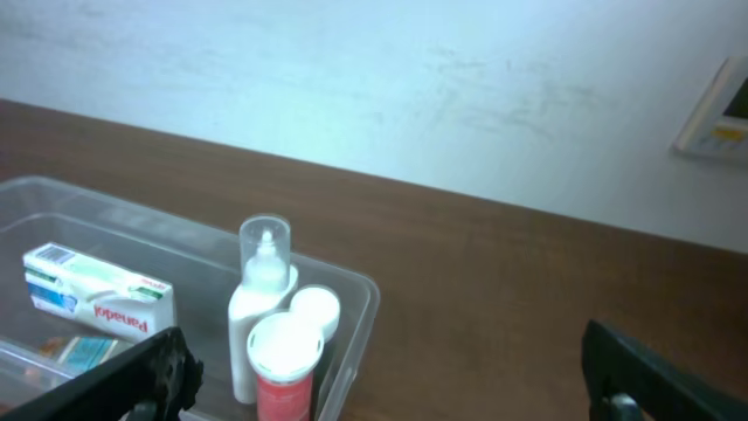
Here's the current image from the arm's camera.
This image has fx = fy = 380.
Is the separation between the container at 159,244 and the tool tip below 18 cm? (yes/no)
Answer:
no
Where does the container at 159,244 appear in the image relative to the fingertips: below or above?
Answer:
above
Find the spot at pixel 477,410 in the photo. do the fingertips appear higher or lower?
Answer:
higher
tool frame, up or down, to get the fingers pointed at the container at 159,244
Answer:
down
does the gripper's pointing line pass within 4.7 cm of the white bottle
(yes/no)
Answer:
no
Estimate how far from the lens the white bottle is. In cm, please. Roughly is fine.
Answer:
24 cm
